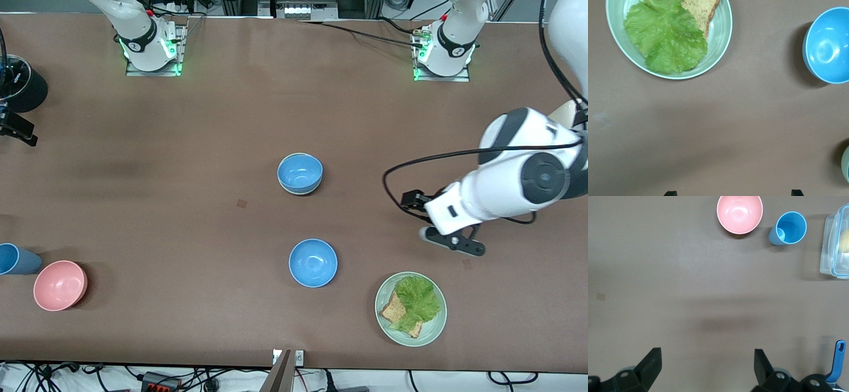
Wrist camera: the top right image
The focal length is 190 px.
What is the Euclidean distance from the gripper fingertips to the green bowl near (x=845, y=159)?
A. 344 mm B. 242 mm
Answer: A
